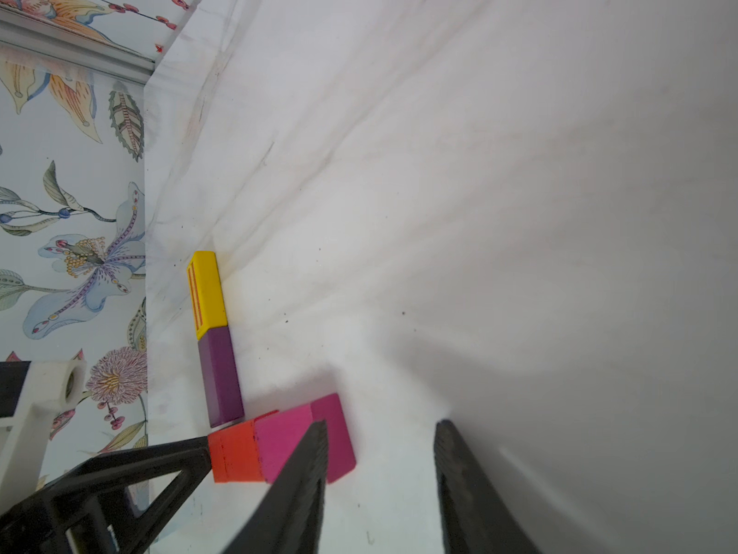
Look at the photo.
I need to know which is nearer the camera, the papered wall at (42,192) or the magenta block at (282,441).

The magenta block.

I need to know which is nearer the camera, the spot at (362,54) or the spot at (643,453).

The spot at (643,453).

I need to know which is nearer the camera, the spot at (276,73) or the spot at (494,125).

The spot at (494,125).

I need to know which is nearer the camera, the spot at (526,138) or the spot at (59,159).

The spot at (526,138).

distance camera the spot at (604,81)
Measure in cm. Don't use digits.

Six centimetres.

